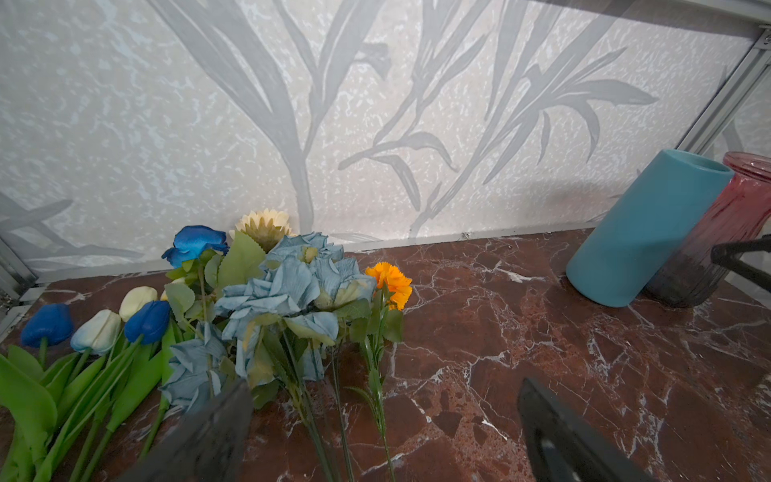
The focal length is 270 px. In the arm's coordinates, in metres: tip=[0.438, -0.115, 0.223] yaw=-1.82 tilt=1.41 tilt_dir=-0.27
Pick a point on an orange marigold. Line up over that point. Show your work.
Orange marigold: at (390, 281)
Where the gripper would land: below the image
Offset right in the image: about 0.027 m
Offset up in the image: about 0.207 m
Image right, in the arm's axes = (cos(yaw), sin(yaw)) = (cos(-1.82), sin(-1.82)) = (-0.247, -0.969)
Image up, in the arm's axes = (-sin(yaw), cos(yaw)) = (0.969, -0.247)
Move = offset right * image right + offset up * image up = 0.027 * (-0.247, -0.969) + 0.207 * (0.969, -0.247) = (0.194, -0.077) m
Target = tip + move = (0.438, -0.115) + (0.194, -0.077) = (0.632, -0.192) m
Distance to move = sqrt(0.194^2 + (-0.077)^2) = 0.209 m
Already lined up (within 0.02 m)? 0.209 >= 0.02, so no
